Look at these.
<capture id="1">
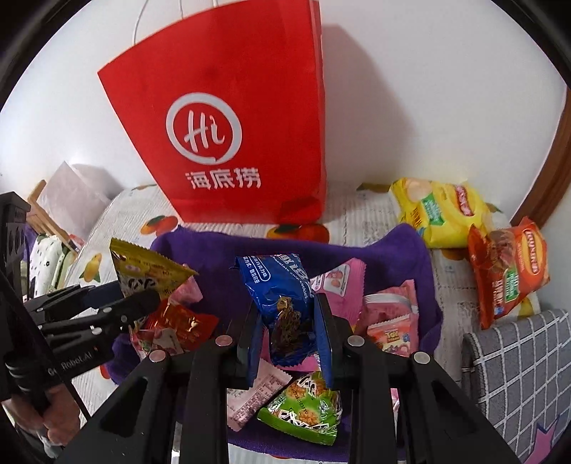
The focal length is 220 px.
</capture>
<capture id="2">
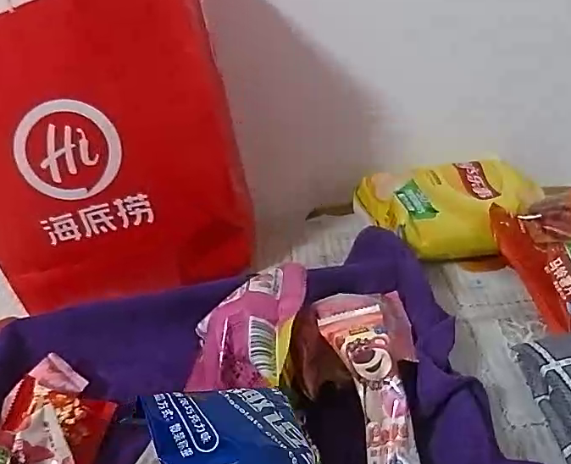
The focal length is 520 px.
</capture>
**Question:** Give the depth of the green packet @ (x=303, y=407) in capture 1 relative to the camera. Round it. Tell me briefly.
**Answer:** Roughly 5 inches from the viewpoint.

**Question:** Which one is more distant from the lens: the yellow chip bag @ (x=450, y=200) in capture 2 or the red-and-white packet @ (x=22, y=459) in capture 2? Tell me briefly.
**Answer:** Probably the yellow chip bag.

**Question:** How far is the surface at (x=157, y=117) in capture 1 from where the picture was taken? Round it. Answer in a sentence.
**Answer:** The surface at (x=157, y=117) in capture 1 sits about 7 inches away.

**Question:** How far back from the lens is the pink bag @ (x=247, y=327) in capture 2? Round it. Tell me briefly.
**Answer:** 11 inches or so.

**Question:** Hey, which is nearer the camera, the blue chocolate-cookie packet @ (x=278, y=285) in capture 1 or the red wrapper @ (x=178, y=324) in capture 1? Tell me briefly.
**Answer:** Closer: the blue chocolate-cookie packet

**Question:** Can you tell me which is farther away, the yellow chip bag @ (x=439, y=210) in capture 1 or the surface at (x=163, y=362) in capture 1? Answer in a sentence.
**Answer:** I think the yellow chip bag @ (x=439, y=210) in capture 1.

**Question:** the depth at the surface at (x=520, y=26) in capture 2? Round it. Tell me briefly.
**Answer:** Close to 18 inches.

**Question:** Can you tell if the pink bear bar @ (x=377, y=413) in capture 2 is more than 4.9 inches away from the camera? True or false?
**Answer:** True.

